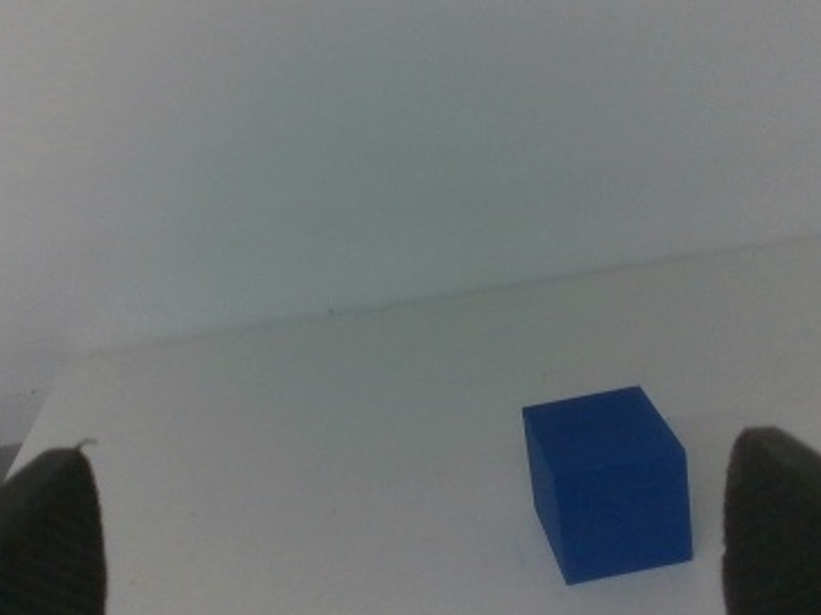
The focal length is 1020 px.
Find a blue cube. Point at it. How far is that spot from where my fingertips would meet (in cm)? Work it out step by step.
Where the fingertips would meet: pixel (413, 518), depth ≈ 11.9 cm
Blue cube: pixel (602, 446), depth ≈ 38.4 cm
Ahead = object depth - fingertip depth = 38.4 - 11.9 = 26.5 cm
Right of the fingertips ≈ 8.0 cm
Down from the fingertips ≈ 4.2 cm
Straight-line distance = √(ahead² + right² + down²) = √(26.5² + 8.0² + 4.2²) = 28.0 cm
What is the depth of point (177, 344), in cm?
65.1
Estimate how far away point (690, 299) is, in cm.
59.5
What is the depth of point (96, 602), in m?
0.12
